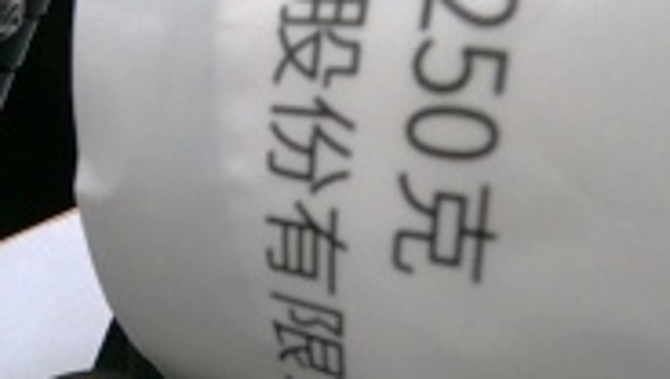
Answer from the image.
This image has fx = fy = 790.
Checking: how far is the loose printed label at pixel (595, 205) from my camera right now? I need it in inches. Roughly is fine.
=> Close to 2 in.
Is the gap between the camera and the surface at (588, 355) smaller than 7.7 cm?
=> yes
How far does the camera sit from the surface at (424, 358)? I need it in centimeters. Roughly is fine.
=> Depth: 6 cm.
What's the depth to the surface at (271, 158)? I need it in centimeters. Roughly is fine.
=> Around 6 cm.
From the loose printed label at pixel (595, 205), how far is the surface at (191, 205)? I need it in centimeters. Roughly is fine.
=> They're about 3 cm apart.
